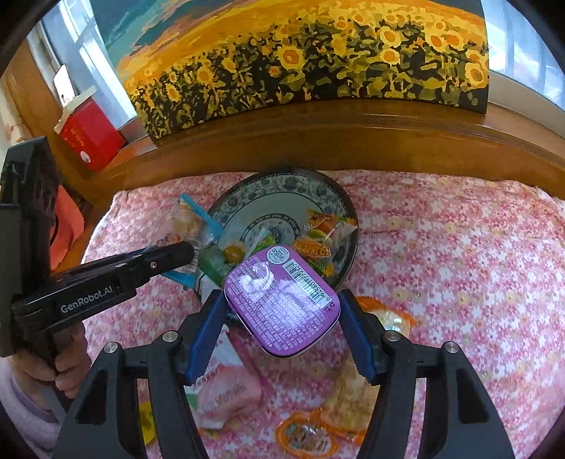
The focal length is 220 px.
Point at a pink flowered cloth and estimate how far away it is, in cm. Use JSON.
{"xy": [468, 255], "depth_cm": 14.4}
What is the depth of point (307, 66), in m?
0.172
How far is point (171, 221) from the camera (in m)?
0.159
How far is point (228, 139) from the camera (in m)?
0.230
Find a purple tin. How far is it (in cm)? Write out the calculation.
Pixel: (287, 306)
Opposite edges: (247, 328), (315, 272)
Size in the image = √((315 - 247)² + (328 - 272)²) = 88 px
Physical size ≈ 4.5 cm
Distance from the camera = focal length · physical size / size in the image = 220 · 4.5 / 88 = 11.2 cm
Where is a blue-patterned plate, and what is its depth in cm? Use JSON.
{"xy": [273, 200], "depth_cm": 24.2}
